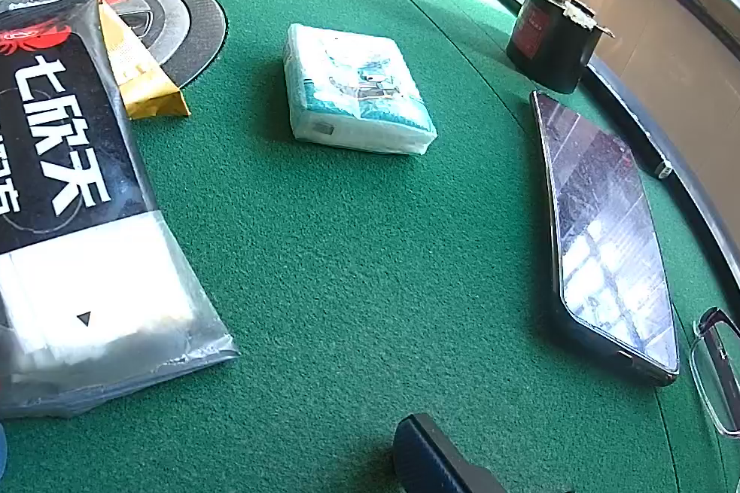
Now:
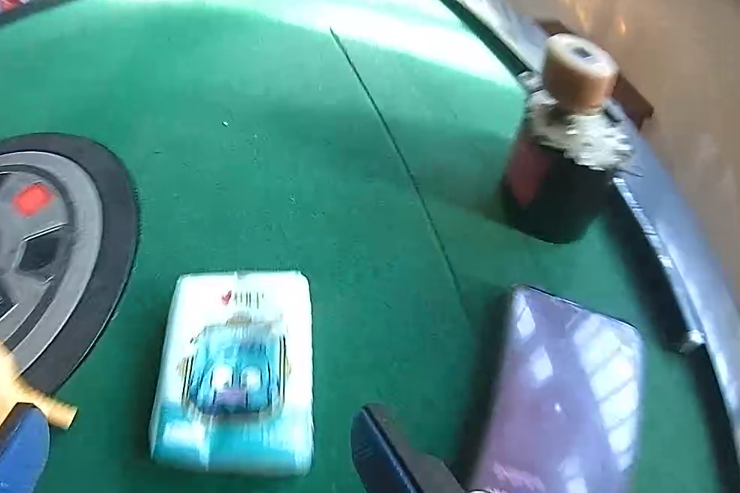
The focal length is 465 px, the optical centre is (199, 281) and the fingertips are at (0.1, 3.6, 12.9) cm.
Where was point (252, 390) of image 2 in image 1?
[381, 82]
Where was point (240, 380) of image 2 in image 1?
[366, 78]
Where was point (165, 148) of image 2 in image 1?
out of view
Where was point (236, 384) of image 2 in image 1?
[363, 80]
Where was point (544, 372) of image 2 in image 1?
[573, 140]
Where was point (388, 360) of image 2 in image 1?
[460, 114]
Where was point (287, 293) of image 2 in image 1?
[384, 46]
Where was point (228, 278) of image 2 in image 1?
[333, 31]
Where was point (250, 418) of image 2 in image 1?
[383, 97]
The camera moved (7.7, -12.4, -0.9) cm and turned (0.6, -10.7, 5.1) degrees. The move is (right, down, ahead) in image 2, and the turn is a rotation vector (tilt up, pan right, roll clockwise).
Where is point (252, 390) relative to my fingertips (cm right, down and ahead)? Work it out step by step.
In image 1: (381, 82)
Lens distortion: too large to triangulate
Estimated depth ≈ 16.1 cm
Right of the camera = (x − centre x) × depth ÷ focal length = (252 − 199) × 16.1 ÷ 465 = 1.8 cm
Down from the camera = (y − centre y) × depth ÷ focal length = (390 − 281) × 16.1 ÷ 465 = 3.8 cm
From the fingertips = (right, down, depth) − fingertips = (1.8, 3.8, 16.1) − (0.1, 3.6, 12.9) = (1.7, 0.2, 3.2) cm
Would the fingertips close on that exact spot? no
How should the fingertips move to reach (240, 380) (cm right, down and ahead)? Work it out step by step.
In image 1: (366, 78)
Lens distortion: too large to triangulate
Estimated depth ≈ 16.4 cm
Right of the camera = (x − centre x) × depth ÷ focal length = (240 − 199) × 16.4 ÷ 465 = 1.4 cm
Down from the camera = (y − centre y) × depth ÷ focal length = (380 − 281) × 16.4 ÷ 465 = 3.5 cm
From the fingertips = (right, down, depth) − fingertips = (1.4, 3.5, 16.4) − (0.1, 3.6, 12.9) = (1.3, -0.1, 3.5) cm
Would the fingertips close on that exact spot? no
